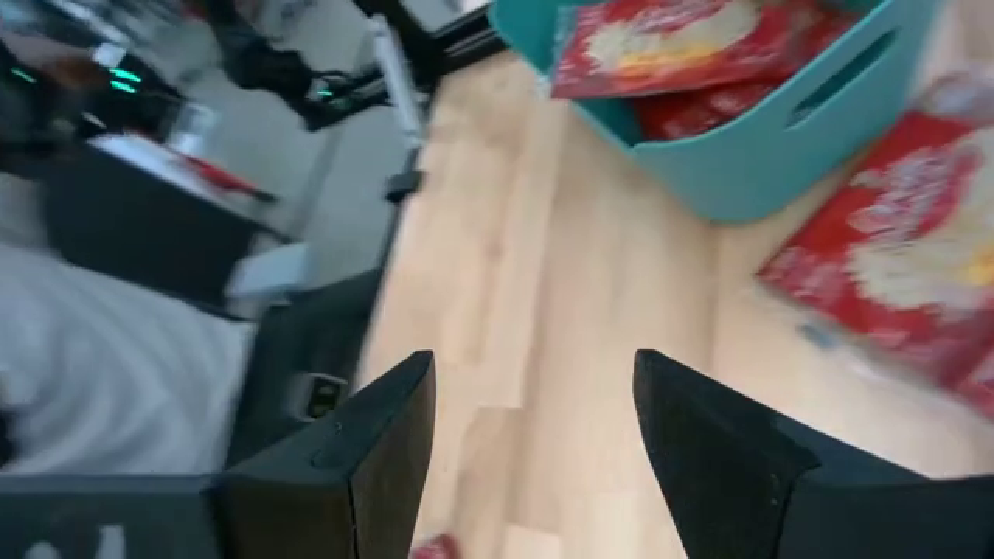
(1) If I pad the canvas so the teal basket at <743, 168> ends up centred, which side needs no padding, right or left?
A: right
B: left
Solution: B
(2) The teal basket at <743, 168> sits toward which compass direction, east or west, if this photo was taken with the camera level and looking south?
A: east
B: west
Solution: B
